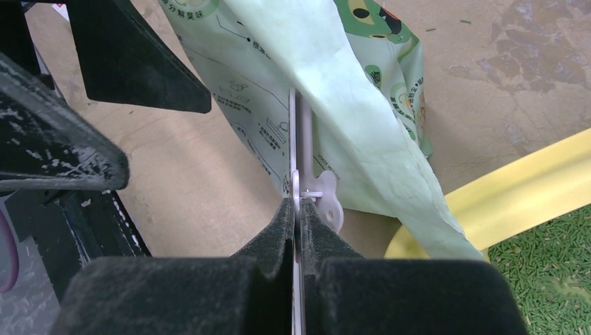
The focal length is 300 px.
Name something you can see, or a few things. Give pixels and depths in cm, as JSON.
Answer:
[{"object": "litter", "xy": [550, 273], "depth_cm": 23.9}, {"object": "thin white-and-black bag clip", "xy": [301, 133], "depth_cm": 17.0}]

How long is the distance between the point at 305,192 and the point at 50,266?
363 mm

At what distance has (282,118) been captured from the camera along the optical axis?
20.5cm

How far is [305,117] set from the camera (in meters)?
0.17

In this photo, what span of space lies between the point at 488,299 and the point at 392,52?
0.635ft

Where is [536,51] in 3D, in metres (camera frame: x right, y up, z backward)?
(0.227, 0.116, -0.288)

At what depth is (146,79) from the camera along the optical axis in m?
0.17

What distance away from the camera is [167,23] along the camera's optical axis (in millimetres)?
404

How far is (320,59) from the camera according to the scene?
11.3 centimetres

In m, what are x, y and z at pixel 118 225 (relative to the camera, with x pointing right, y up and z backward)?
(-0.210, -0.061, -0.344)

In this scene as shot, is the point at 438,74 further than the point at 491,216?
Yes

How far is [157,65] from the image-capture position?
16.9 centimetres

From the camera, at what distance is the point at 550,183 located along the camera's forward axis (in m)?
0.17

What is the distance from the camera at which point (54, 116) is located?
86 mm

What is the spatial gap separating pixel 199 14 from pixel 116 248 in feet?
0.91

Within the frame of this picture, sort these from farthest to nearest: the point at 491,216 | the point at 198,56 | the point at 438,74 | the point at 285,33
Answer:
the point at 438,74
the point at 198,56
the point at 491,216
the point at 285,33

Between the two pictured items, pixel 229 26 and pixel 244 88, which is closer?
pixel 229 26
